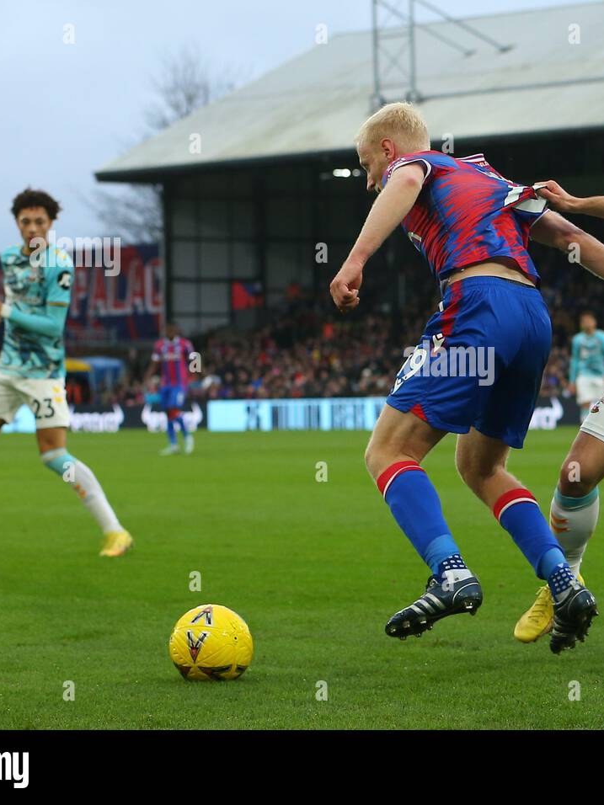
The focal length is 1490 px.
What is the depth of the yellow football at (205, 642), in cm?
551.6
